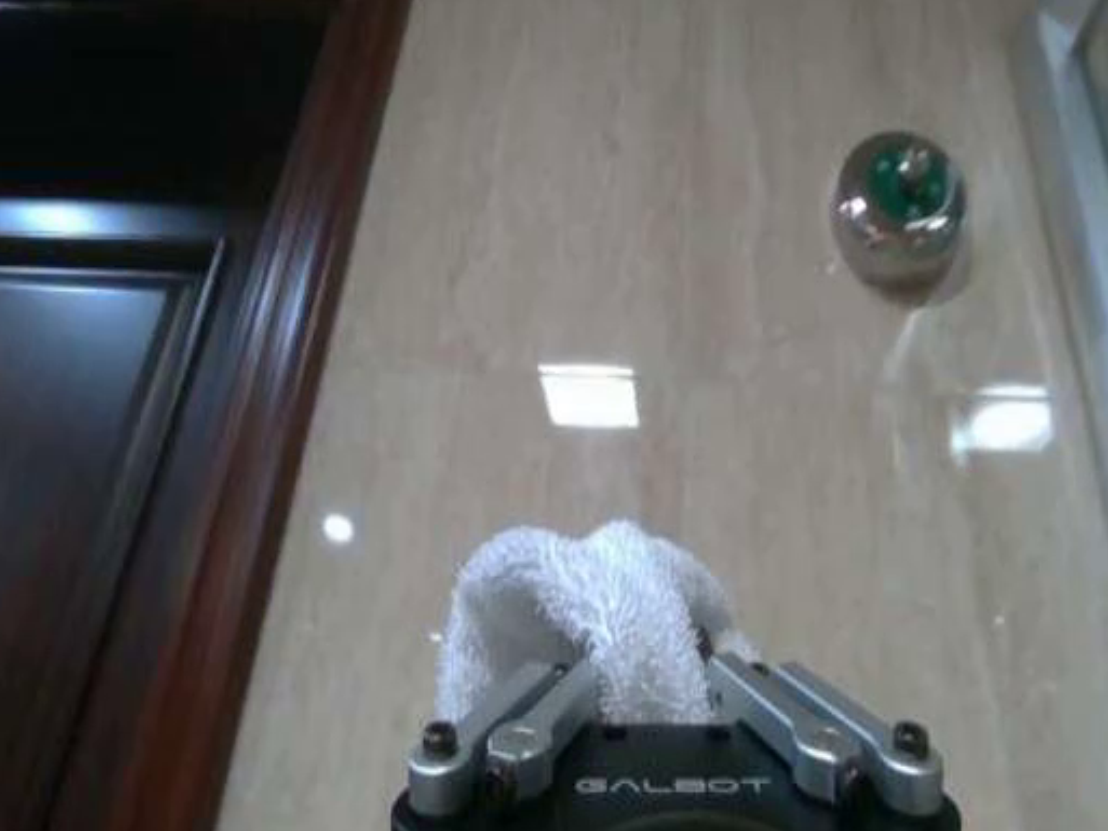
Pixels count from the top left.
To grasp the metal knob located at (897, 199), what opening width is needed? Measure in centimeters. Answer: 8.8 cm
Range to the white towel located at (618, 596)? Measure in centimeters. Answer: 16.2 cm
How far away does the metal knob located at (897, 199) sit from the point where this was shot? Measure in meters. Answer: 0.491 m
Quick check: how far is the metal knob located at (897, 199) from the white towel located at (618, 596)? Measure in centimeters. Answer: 41.0 cm
